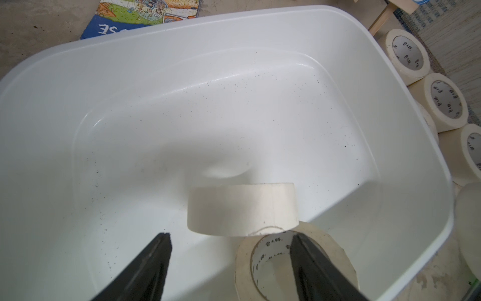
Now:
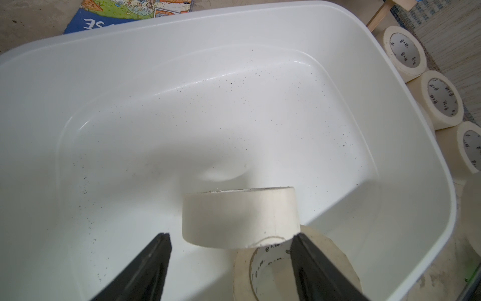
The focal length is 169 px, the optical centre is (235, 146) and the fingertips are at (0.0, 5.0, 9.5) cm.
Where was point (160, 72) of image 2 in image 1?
[167, 74]
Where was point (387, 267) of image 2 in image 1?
[385, 264]
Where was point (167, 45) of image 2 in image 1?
[174, 49]
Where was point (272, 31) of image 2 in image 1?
[276, 35]
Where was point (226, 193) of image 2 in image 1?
[228, 186]
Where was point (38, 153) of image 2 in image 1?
[56, 149]
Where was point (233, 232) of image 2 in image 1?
[234, 221]
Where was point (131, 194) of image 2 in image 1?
[139, 188]
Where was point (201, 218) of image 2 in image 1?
[205, 209]
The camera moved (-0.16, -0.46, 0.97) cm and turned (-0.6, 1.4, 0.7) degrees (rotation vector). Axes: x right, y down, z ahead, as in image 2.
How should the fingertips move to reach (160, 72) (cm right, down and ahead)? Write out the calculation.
In image 1: (167, 74)
Lens distortion: small
Without the rotation = (167, 74) rotated by (0.6, -1.4, -0.7) degrees = (161, 72)
Parallax in x = 161 - 160 = 1 px, too small to triangulate
Estimated depth: about 20.3 cm
Right of the camera: about -9.0 cm
Down from the camera: about -8.4 cm
From the fingertips = (right, down, depth) - fingertips = (-9.0, -8.4, 20.3) - (0.0, 5.0, 9.5) = (-9.0, -13.4, 10.8) cm
Would the fingertips close on that exact spot? no
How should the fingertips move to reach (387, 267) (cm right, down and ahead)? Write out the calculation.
In image 1: (385, 264)
Lens distortion: small
Without the rotation = (385, 264) rotated by (0.6, -1.4, -0.7) degrees = (378, 257)
Parallax in y = 257 - 267 = -10 px
Pixels from centre = 257 - 146 = 111 px
Depth = (focal length * move down - pixels from centre * move ahead) / parallax = (169 * (-0.46) - 111 * 0.97) / (-10) = (-77.74 - 107.67) / (-10) = -185.41 / (-10) = 18.5 cm
Right of the camera: about 16.8 cm
Down from the camera: about 12.4 cm
From the fingertips = (right, down, depth) - fingertips = (16.8, 12.4, 18.5) - (0.0, 5.0, 9.5) = (16.8, 7.4, 9.0) cm
Would the fingertips close on that exact spot? no
